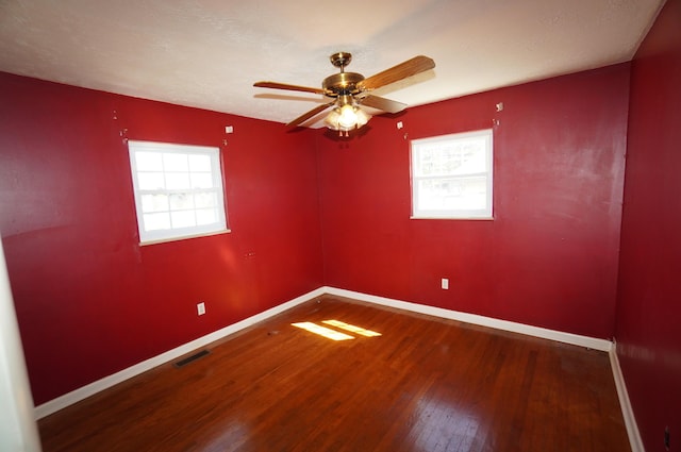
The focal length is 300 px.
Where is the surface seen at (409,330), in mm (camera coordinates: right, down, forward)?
(756, 1149, 3316)

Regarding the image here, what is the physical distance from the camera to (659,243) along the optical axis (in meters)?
1.57

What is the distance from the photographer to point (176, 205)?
10.0 ft

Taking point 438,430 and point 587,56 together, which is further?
point 587,56

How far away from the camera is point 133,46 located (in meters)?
1.84

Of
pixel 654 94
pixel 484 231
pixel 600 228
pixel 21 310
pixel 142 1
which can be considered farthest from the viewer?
pixel 484 231

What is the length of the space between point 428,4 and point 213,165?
2628mm

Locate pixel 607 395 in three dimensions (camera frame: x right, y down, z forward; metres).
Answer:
(1.91, 1.21, 2.16)

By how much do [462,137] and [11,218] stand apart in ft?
12.9

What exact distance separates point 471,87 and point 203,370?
367cm

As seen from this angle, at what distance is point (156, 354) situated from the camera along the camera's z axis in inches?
112

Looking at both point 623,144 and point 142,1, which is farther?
point 623,144

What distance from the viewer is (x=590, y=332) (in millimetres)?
2732

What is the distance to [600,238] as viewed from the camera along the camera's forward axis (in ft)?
8.59

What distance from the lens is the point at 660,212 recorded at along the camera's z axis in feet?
5.17

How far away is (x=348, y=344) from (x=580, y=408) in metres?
1.87

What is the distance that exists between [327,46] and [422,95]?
149 cm

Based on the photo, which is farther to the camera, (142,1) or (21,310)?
(21,310)

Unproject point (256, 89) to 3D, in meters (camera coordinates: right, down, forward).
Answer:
(-0.74, -1.21, 2.68)

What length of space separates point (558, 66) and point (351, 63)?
1.71 metres

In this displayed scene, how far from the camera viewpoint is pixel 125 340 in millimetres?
2646

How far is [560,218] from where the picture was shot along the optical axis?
278 centimetres

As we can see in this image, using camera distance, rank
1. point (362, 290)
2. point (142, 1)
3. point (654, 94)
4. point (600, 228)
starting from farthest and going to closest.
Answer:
point (362, 290) → point (600, 228) → point (654, 94) → point (142, 1)
